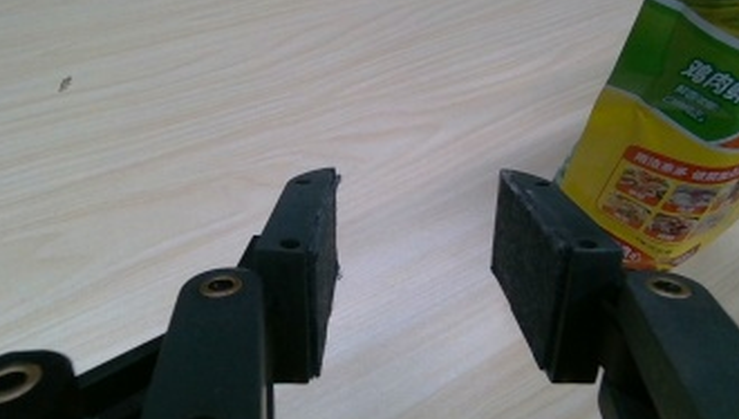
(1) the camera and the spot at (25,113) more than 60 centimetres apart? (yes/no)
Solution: No.
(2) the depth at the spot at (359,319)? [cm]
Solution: 21.3 centimetres.
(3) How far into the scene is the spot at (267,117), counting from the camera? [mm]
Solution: 296 millimetres.
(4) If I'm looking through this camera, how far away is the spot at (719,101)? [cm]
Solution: 15.2 centimetres.
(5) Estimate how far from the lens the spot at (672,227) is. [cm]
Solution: 18.8 centimetres.
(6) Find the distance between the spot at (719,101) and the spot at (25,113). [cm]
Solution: 34.4 centimetres.
